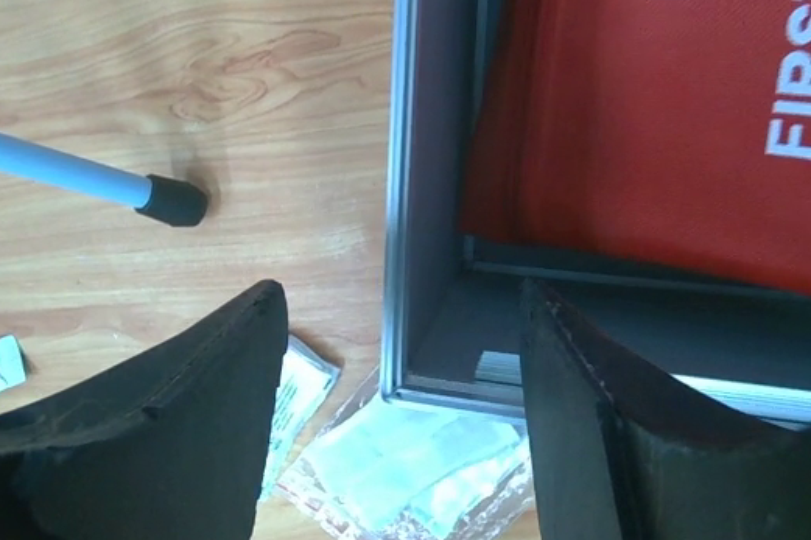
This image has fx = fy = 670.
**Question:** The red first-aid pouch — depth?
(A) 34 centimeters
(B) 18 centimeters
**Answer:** B

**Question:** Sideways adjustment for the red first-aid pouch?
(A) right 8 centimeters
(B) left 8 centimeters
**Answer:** A

